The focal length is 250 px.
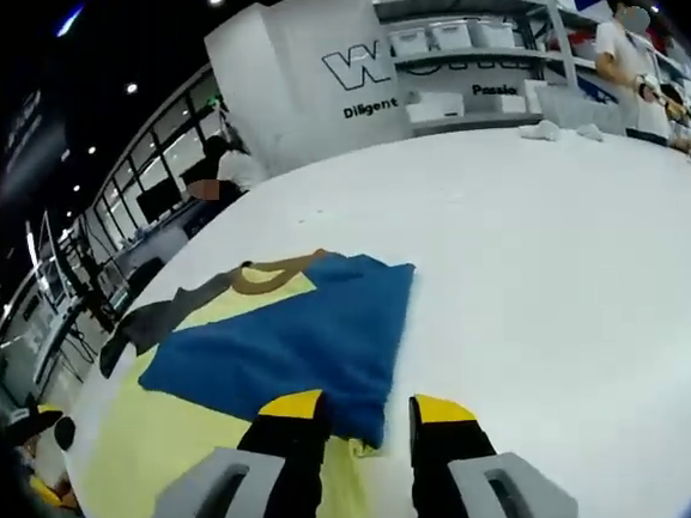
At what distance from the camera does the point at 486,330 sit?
140mm

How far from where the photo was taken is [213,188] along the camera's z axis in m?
1.902

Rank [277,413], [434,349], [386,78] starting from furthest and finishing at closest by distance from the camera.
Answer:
[386,78], [434,349], [277,413]

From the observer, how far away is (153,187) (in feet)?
6.901

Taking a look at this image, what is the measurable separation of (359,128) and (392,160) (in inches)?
78.57

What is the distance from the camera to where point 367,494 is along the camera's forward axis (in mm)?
82

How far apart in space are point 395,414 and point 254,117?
2.605 m

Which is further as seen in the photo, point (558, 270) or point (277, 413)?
point (558, 270)

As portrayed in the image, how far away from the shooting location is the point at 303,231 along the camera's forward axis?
0.379 meters

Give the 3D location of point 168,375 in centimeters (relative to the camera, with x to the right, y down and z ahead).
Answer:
(-19.2, 11.7, 19.9)

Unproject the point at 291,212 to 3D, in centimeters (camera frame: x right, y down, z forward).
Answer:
(-10.7, -9.3, 48.8)

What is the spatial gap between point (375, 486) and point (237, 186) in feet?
7.174

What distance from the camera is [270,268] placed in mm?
303

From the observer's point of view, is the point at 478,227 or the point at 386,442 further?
the point at 478,227

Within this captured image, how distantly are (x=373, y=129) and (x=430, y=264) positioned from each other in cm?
242.2

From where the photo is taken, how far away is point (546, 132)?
1.528 ft

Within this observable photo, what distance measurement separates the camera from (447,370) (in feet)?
0.424
